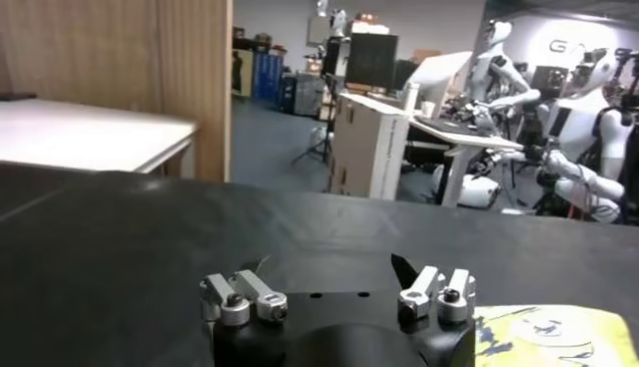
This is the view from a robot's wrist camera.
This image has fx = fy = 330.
Find the distance between the surface at (193, 306) and the camera.
[a] 0.32 meters
[b] 0.63 meters
[a] 0.32 meters
Which one's further back, the surface at (302, 128) or the surface at (279, 174)?
[a] the surface at (279, 174)
[b] the surface at (302, 128)
[b] the surface at (302, 128)
Looking at this photo, is the surface at (336, 89) or the surface at (192, 25) farther from where the picture was taken?
[a] the surface at (192, 25)
[b] the surface at (336, 89)
[b] the surface at (336, 89)
So how far away from us is the surface at (20, 318) in this picture?
[a] 0.28 meters
[b] 0.16 meters
[c] 0.10 meters
[a] 0.28 meters
What's the 3D distance the surface at (479, 71) to the surface at (192, 25)?
[a] 0.53 meters
[b] 1.14 meters
[c] 2.46 meters
[d] 5.28 meters
[c] 2.46 meters
